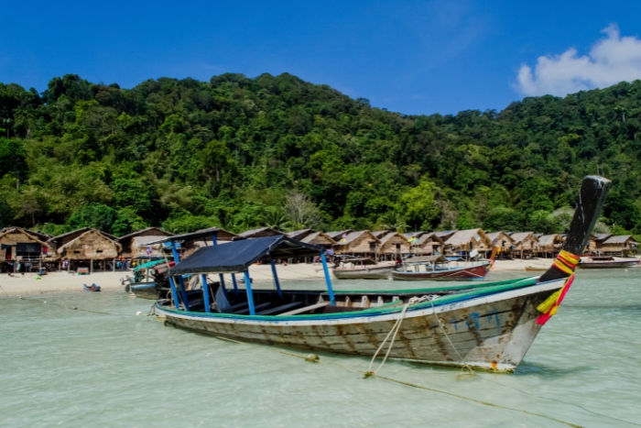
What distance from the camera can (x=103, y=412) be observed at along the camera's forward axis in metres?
6.71

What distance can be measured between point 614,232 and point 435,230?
2185 cm

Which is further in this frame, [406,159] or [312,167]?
[406,159]

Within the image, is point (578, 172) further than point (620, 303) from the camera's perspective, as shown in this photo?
Yes

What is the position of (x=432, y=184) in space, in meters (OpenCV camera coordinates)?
(15.53, -4.06, 63.88)

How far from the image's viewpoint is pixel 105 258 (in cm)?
3222

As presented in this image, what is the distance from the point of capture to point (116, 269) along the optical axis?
3353cm

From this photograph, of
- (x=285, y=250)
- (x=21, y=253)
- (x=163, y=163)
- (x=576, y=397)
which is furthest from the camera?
(x=163, y=163)

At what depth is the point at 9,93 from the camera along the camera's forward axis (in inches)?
2501

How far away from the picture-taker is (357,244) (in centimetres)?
4191

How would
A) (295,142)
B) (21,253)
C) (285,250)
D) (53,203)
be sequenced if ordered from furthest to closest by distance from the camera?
(295,142) → (53,203) → (21,253) → (285,250)

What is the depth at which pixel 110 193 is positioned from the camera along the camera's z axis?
41656mm

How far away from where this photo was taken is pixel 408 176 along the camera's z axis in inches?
2721

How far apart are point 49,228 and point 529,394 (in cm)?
3847

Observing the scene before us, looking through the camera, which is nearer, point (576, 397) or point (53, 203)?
point (576, 397)

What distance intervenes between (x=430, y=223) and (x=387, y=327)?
52866 millimetres

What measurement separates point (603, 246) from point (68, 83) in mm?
77129

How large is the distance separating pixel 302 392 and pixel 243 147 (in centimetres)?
6412

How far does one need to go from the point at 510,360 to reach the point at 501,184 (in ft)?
222

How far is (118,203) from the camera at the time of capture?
42.6 metres

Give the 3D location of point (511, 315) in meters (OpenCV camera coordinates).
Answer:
(2.76, 1.47, 6.66)

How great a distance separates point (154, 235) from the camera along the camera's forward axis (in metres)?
34.8

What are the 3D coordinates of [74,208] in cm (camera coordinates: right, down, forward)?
(-2096, -47, 3934)
